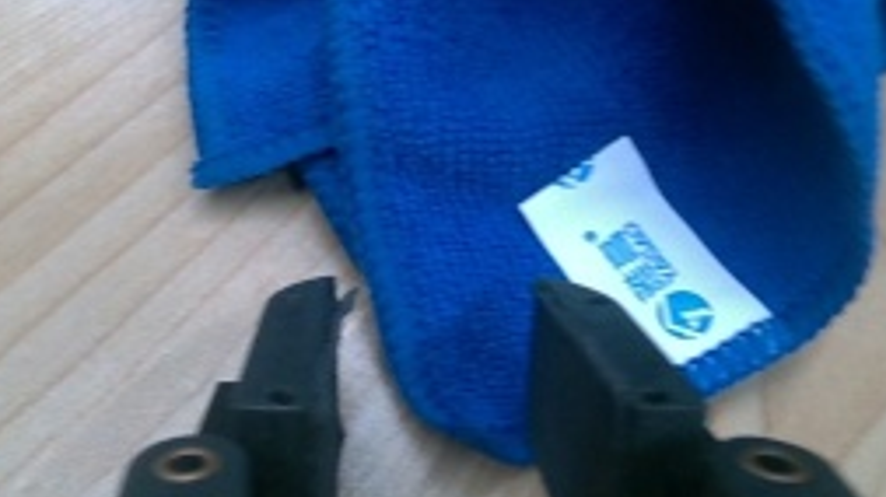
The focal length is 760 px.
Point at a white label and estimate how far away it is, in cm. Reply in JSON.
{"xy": [649, 250], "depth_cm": 11.2}
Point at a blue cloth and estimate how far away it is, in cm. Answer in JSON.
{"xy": [597, 75], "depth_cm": 13.0}
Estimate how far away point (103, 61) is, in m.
0.142
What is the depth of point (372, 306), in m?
0.121
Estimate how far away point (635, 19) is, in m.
0.137
